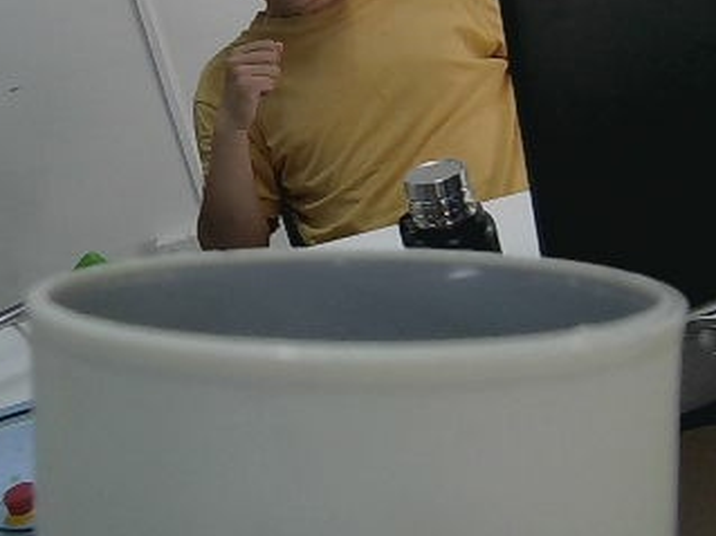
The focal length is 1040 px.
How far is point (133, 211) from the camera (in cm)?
260.7
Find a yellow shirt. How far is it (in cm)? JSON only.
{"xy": [393, 84], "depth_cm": 147.0}
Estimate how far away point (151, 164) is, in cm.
257.2
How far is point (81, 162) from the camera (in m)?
2.564
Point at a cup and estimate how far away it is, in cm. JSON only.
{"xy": [349, 483], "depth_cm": 10.0}
